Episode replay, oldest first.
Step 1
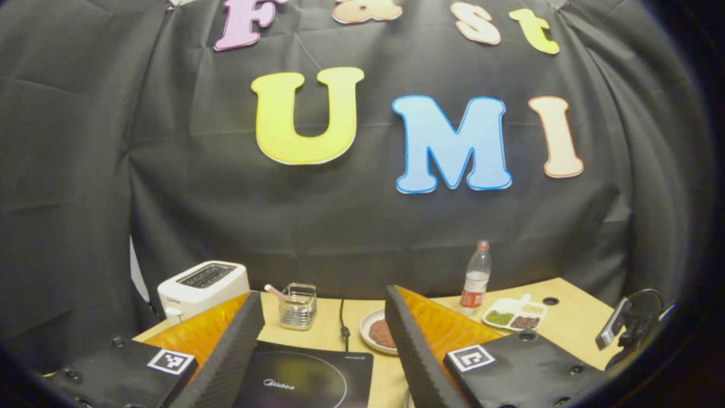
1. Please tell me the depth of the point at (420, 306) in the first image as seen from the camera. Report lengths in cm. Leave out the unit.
12.9
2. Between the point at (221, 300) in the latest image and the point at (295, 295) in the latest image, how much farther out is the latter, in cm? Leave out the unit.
15.4
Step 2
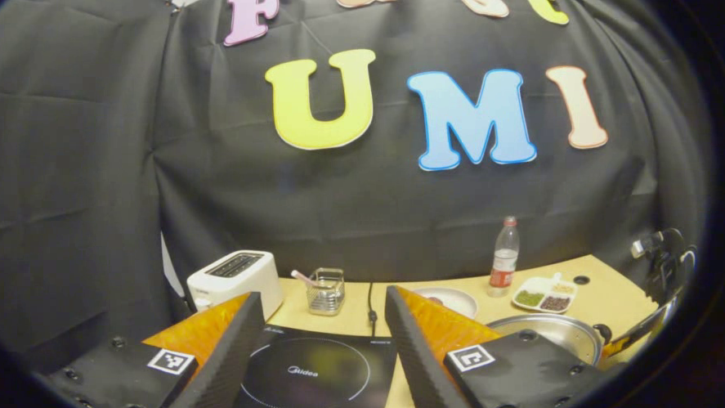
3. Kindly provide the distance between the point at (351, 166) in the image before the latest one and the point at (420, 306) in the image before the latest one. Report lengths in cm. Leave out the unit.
62.6
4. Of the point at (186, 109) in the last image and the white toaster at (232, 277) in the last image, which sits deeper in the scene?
point at (186, 109) in the last image
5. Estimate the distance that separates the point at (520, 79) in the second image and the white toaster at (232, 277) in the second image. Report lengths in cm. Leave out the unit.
100.7
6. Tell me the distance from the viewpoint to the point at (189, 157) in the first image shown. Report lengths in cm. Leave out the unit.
70.0
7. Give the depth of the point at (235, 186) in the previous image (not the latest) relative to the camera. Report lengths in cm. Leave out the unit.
71.7
